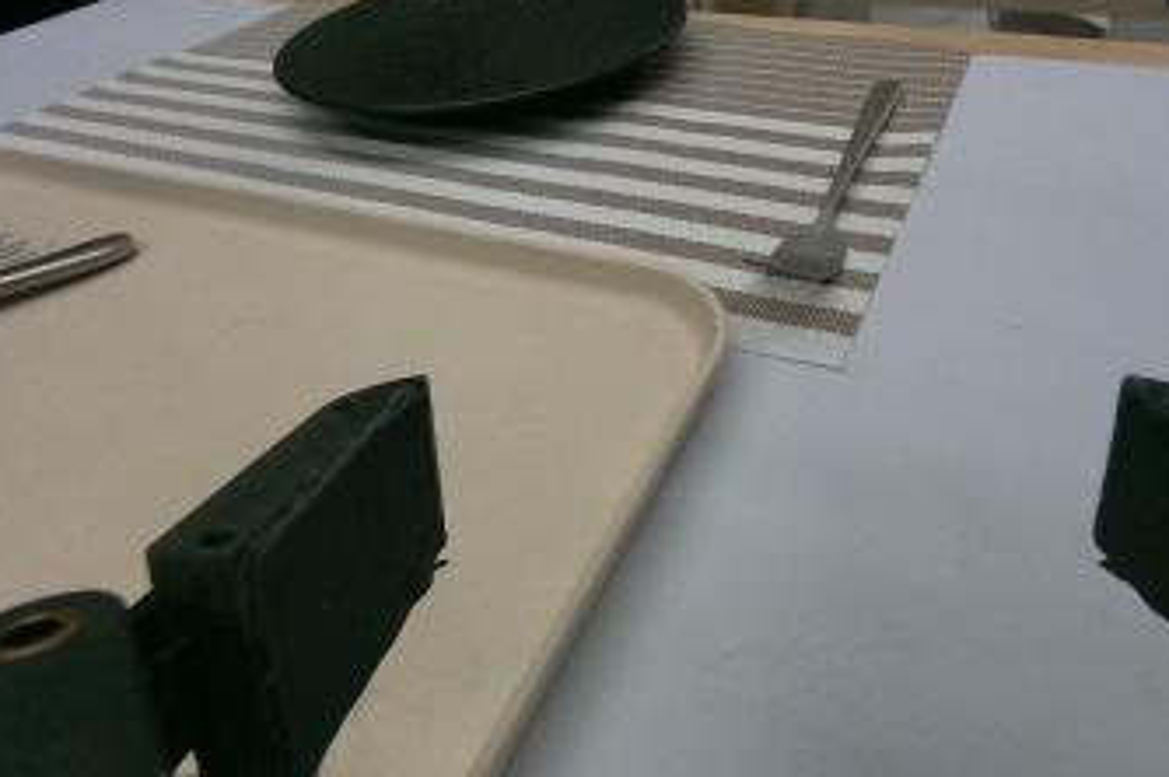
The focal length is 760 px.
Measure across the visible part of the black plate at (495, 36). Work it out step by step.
Physical size: about 20.2 cm
Edge pixels: (278, 77), (684, 3)
Size in the image = sqrt((684 - 278)^2 + (77 - 3)^2) = 413 px
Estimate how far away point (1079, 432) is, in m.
0.194
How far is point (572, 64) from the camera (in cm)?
37.0
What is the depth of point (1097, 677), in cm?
14.7
